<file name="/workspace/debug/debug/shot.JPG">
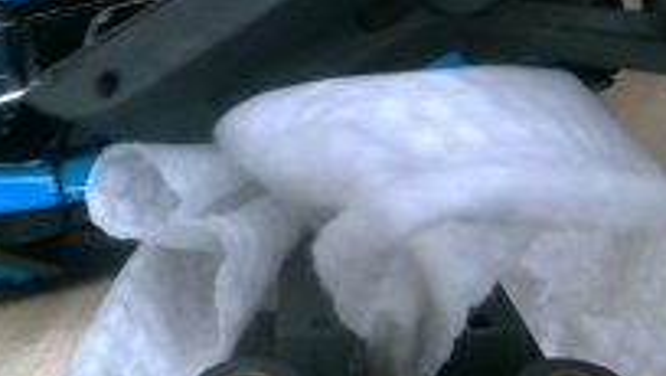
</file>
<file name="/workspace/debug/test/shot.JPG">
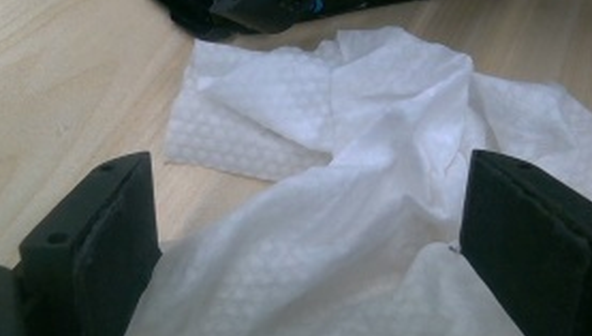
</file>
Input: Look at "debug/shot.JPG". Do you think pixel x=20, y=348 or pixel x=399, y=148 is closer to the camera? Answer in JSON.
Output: {"value": "pixel x=399, y=148"}
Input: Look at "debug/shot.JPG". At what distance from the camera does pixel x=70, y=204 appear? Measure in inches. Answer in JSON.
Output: {"value_in": 4}
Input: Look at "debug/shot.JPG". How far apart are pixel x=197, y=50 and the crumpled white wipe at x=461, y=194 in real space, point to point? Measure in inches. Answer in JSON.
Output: {"value_in": 1}
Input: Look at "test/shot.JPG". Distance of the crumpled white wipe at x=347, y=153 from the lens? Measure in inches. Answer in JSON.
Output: {"value_in": 5}
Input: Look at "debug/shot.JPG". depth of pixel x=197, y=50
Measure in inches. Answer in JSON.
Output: {"value_in": 3}
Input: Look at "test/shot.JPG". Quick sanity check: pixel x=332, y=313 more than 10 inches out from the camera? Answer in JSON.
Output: {"value": false}
